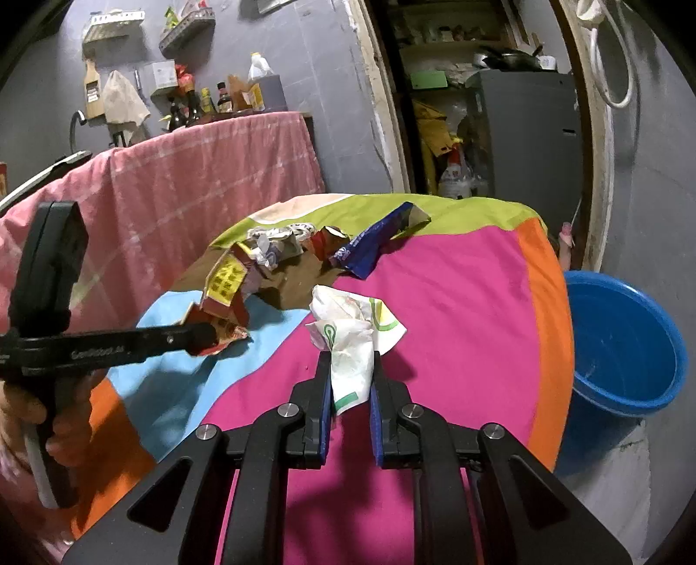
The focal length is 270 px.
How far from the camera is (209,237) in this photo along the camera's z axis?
1.446 feet

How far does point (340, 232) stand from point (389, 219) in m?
0.05

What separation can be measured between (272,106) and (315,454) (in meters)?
0.80

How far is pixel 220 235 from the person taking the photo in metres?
0.42

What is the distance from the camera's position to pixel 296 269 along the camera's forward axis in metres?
0.29

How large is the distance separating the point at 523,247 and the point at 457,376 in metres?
0.15

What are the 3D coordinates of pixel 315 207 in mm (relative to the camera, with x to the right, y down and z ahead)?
(-54, -148, 461)

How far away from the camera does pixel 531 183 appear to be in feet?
2.85

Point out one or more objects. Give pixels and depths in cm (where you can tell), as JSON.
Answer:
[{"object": "red wrapper", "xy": [326, 241], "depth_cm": 25.1}, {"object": "grey cabinet", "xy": [527, 126], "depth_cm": 74.3}, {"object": "pink-draped counter", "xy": [183, 174], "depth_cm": 36.4}, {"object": "blue wrapper", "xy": [374, 244], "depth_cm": 25.5}, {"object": "blue plastic tub", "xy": [618, 343]}]

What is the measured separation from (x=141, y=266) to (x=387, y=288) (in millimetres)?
349

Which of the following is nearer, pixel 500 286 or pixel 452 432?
pixel 452 432

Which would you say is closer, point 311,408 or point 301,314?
point 311,408

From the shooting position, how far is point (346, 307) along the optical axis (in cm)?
11.4

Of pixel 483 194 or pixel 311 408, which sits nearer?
pixel 311 408

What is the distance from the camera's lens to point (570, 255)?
77.3 cm

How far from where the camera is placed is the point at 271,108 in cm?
59.9

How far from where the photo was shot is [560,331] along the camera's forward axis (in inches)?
5.42

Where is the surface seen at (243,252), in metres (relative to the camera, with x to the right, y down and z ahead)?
(-0.078, -0.029, 0.195)
